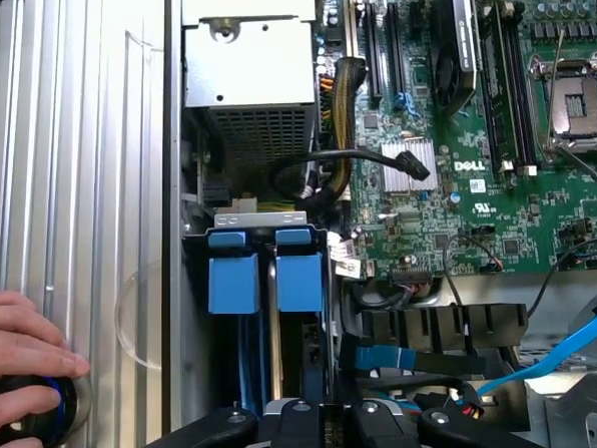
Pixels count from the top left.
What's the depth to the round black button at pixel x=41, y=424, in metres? around 0.283 metres
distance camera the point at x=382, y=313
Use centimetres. around 25.0 centimetres
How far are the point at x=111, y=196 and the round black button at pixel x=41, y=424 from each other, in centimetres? around 18.9 centimetres
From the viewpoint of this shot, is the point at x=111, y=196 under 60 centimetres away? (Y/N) Y
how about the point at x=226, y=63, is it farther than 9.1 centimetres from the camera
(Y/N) Y
